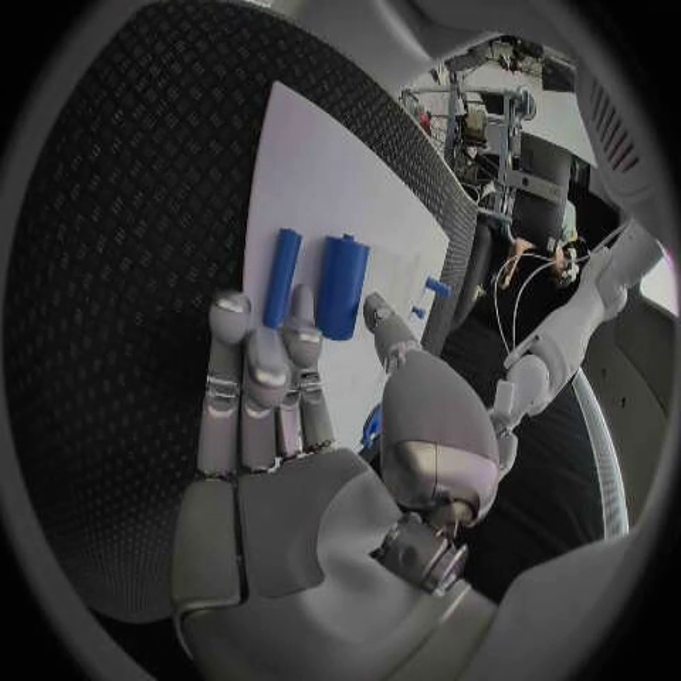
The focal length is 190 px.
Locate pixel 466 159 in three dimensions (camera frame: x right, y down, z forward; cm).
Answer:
(86.0, -94.8, 87.0)

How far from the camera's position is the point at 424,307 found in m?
0.349

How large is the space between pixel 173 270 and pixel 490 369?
7.737 ft

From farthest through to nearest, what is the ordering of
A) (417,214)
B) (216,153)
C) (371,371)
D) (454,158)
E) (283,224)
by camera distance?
1. (454,158)
2. (371,371)
3. (417,214)
4. (283,224)
5. (216,153)

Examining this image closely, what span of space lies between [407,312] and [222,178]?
279 millimetres

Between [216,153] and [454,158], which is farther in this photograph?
[454,158]

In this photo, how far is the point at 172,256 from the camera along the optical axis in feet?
0.248

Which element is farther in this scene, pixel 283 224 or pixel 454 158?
pixel 454 158

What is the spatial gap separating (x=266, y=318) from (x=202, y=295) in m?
0.041

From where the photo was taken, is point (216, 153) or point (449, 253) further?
point (449, 253)

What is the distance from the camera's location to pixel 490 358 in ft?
5.763

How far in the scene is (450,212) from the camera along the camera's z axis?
1.013ft

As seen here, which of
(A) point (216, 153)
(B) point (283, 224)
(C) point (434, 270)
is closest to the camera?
(A) point (216, 153)

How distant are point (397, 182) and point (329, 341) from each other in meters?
0.151

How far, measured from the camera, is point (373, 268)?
7.50 inches

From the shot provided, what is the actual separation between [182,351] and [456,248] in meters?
0.540

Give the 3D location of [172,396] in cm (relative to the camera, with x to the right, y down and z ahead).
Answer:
(-10.7, 3.0, 9.8)

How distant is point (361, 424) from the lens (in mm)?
336

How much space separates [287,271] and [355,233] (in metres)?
0.078

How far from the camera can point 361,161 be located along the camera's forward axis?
0.130 m

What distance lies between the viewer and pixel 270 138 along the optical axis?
0.082m

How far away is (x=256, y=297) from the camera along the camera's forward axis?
0.115m

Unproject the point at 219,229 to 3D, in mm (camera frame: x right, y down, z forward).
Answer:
(-64, -49, 89)
